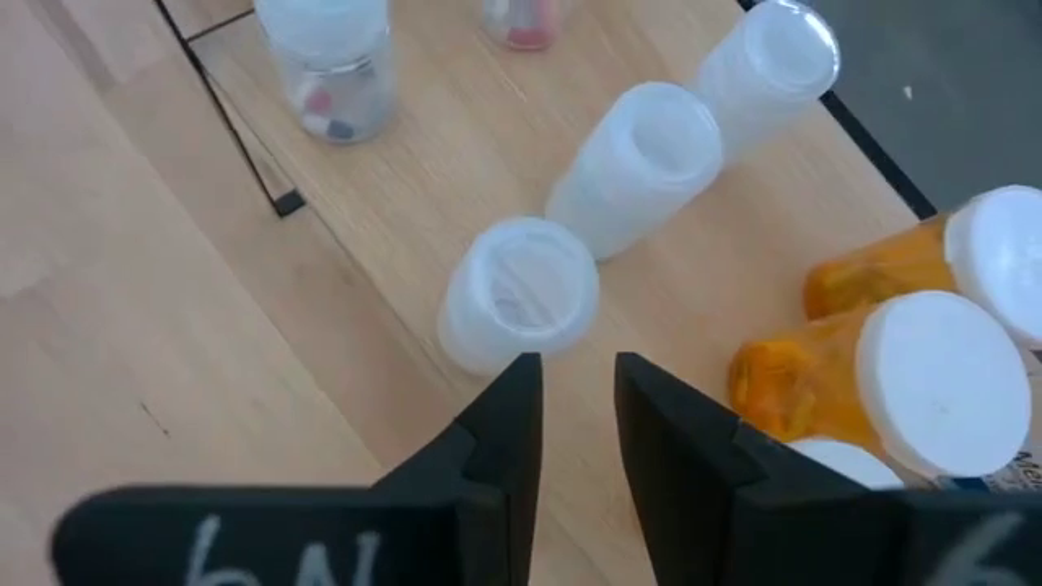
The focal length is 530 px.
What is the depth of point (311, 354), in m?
0.30
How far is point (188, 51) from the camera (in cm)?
16.9
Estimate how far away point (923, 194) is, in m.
1.50
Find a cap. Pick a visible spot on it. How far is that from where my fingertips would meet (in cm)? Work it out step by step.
Where the fingertips would meet: pixel (568, 387), depth: about 10.9 cm
Cap: pixel (941, 376), depth: about 13.0 cm
Ahead = object depth - fingertip depth = 13.0 - 10.9 = 2.1 cm
Right of the fingertips: about 9.4 cm
Down from the fingertips: about 0.1 cm
Straight-line distance = sqrt(ahead^2 + right^2 + down^2) = sqrt(2.1^2 + 9.4^2 + 0.1^2) = 9.6 cm
